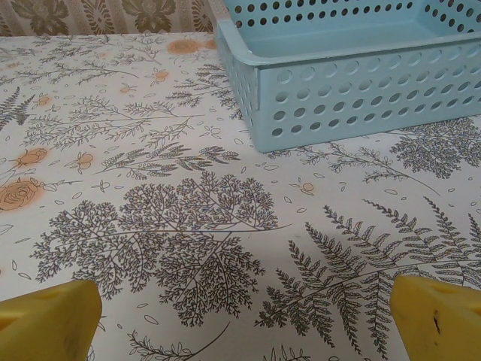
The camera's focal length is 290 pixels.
Question: How far is the blue basket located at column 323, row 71 from where the fingertips are in centimeters? Roughly is fine. Leave out the unit.
Answer: 14

